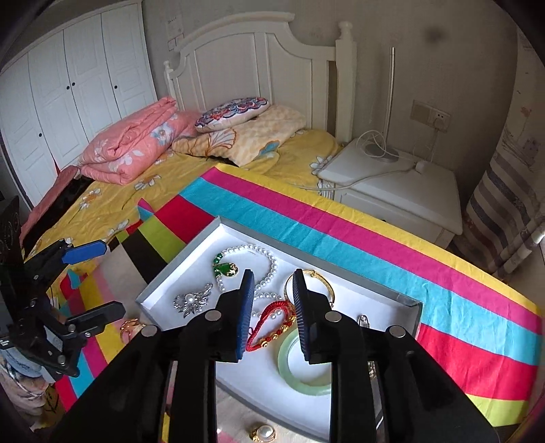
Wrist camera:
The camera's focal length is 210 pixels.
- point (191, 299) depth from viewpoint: 0.23 meters.
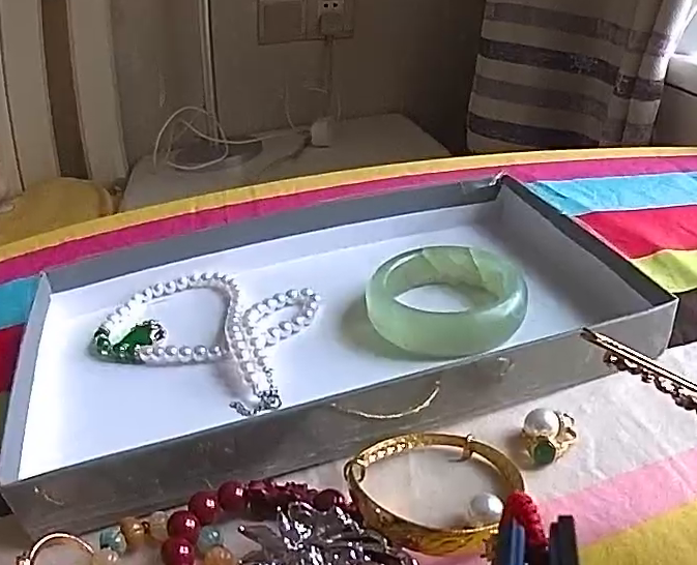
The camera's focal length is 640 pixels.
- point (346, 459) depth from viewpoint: 0.24 meters.
